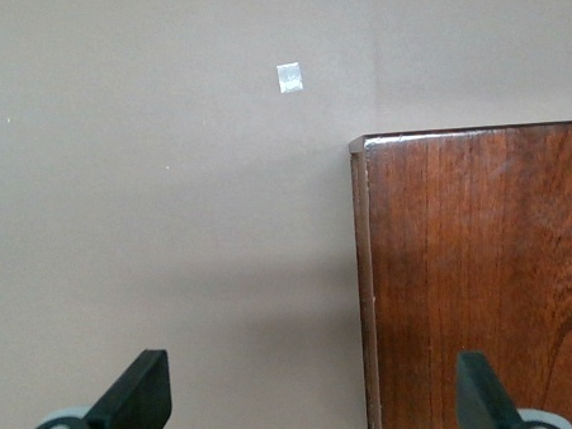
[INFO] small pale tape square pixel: <288, 78>
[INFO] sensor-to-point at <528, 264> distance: 331mm
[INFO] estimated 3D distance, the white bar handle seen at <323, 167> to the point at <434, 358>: not in the image
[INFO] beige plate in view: false
